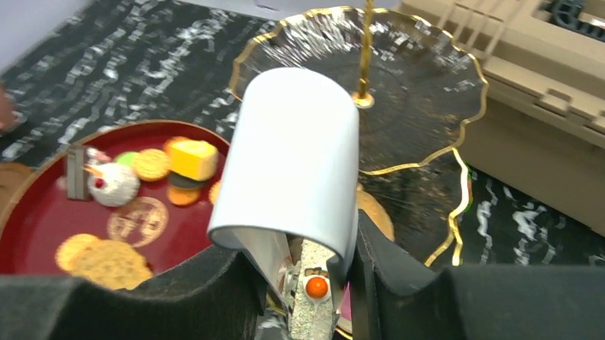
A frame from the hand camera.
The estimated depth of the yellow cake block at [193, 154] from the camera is 47cm.
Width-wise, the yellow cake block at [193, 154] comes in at 6cm.
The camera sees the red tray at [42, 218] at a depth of 47cm.
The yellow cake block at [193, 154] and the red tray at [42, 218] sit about 21cm from each other.
